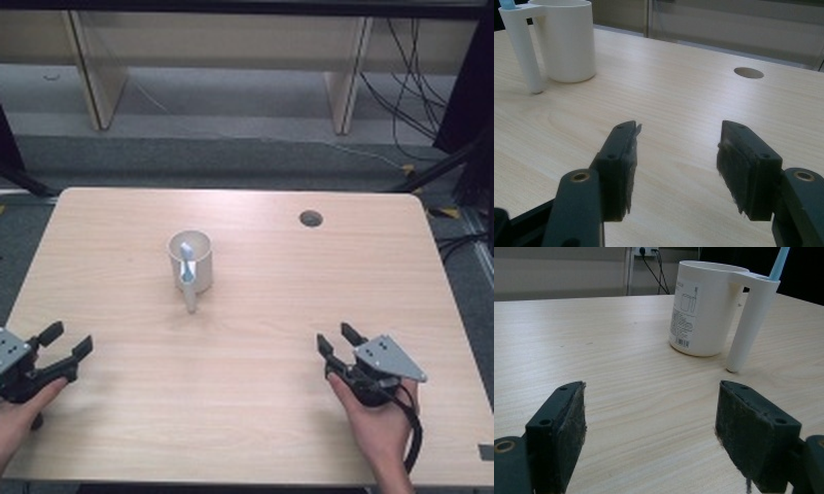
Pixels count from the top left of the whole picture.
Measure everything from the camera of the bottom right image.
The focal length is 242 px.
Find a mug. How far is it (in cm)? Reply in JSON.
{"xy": [702, 306], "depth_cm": 24.6}
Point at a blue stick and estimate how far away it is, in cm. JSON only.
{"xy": [780, 262], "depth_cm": 20.2}
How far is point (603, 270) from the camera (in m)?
1.448
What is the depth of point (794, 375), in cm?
26.9
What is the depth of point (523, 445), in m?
0.065
